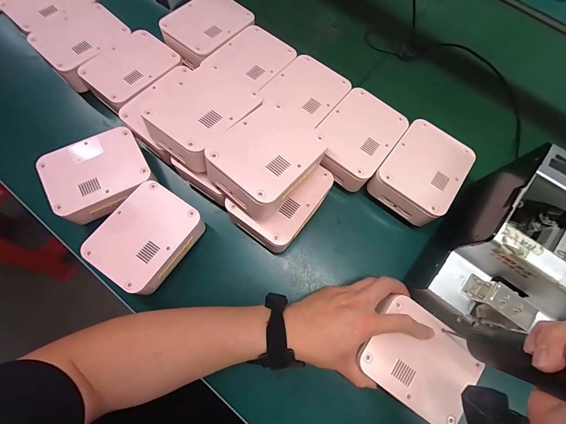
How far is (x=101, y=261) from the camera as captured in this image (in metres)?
0.35

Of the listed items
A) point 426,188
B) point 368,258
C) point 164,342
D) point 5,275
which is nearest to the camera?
point 164,342

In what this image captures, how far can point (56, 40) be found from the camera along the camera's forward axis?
0.43m

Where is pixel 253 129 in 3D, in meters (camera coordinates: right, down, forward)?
(-0.034, -0.098, 0.336)

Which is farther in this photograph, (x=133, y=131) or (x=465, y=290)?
(x=133, y=131)

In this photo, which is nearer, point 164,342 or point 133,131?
point 164,342

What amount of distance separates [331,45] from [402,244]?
0.38 m

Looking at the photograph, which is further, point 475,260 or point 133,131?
point 133,131

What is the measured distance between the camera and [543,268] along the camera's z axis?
251 millimetres

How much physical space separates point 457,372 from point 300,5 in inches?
24.50

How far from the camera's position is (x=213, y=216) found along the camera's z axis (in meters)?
0.42

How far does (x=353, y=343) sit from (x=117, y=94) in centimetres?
44.7

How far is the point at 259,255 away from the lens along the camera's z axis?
0.42 metres

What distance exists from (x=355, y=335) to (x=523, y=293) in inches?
7.28

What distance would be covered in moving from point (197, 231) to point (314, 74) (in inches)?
11.27

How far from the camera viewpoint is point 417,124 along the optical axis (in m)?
0.40

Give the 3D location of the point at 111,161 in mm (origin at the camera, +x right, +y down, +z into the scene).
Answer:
(-240, -71, 396)

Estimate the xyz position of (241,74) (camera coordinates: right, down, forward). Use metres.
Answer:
(-0.060, -0.198, 0.407)

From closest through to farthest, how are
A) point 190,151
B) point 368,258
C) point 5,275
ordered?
point 190,151 → point 368,258 → point 5,275

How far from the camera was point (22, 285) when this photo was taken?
3.522ft

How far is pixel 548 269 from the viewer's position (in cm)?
25.1

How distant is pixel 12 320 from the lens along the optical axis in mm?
1117

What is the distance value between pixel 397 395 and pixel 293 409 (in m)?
0.13
